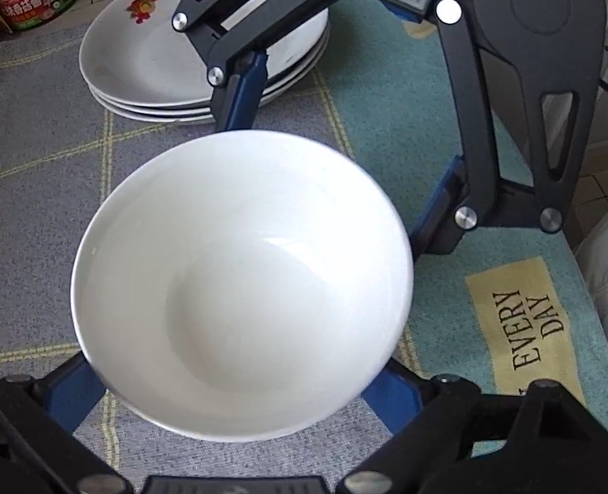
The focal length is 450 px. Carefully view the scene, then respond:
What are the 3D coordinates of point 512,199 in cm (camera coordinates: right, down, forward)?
(6.5, -1.4, 13.0)

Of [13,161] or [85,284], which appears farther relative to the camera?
[13,161]

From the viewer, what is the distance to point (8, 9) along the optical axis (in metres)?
0.358

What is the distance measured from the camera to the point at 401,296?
0.431 feet

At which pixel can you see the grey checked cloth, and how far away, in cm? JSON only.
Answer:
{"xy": [15, 201], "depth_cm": 27.9}

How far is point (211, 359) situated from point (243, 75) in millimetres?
104

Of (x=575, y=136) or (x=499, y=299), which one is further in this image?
(x=499, y=299)

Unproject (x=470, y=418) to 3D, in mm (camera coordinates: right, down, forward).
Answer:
(38, 37, 92)

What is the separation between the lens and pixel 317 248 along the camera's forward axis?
174 mm

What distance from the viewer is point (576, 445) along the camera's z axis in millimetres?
66

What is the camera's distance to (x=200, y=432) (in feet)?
0.377

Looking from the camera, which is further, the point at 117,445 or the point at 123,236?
the point at 117,445

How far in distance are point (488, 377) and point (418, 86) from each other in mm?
203

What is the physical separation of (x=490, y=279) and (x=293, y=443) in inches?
5.35

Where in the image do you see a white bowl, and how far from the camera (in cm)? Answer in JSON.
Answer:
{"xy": [240, 287], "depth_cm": 17.3}

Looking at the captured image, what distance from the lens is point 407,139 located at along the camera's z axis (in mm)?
286

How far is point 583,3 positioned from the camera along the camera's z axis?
96mm

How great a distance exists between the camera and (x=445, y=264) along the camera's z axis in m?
0.245

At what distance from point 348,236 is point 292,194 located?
2.7 cm
